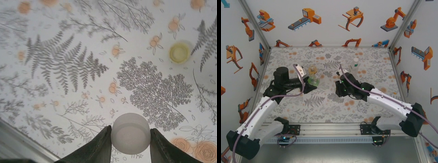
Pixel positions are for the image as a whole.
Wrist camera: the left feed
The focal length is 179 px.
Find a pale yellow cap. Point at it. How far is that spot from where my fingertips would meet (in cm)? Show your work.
Where the fingertips would meet: pixel (130, 130), depth ≈ 14.9 cm
Pale yellow cap: pixel (180, 52), depth ≈ 26.4 cm
Forward = object depth - fingertip depth = 26.4 - 14.9 = 11.5 cm
Right of the fingertips ≈ 7.1 cm
Down from the fingertips ≈ -10.0 cm
Total distance = √(forward² + right² + down²) = √(11.5² + 7.1² + (-10.0)²) = 16.8 cm
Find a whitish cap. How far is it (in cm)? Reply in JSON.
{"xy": [131, 132], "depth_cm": 13.6}
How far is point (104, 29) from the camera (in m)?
0.283
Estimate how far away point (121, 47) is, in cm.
28.1
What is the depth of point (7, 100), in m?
0.342
